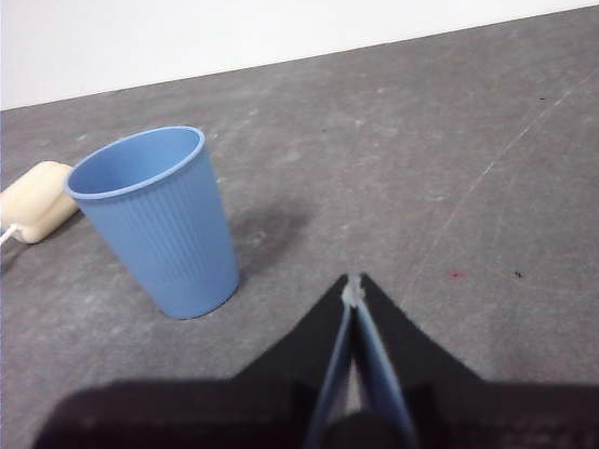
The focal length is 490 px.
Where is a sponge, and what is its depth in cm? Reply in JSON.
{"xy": [39, 201], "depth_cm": 44.0}
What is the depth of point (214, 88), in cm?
74.1
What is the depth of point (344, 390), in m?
0.11
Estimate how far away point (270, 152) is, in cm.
50.7
